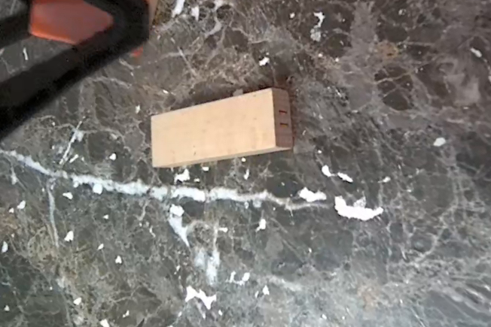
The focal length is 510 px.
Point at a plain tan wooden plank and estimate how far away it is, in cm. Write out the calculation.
Position in the image: (242, 125)
Edge pixels: (216, 101), (224, 157)
Apparent size = sqrt((224 - 216)**2 + (157 - 101)**2) = 57 px
True size ~ 2.5 cm
Distance = focal length * true size / apparent size = 510 * 2.5 / 57 = 22.4 cm
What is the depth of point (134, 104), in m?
0.29
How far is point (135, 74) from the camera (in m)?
0.29
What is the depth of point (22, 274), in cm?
32.6
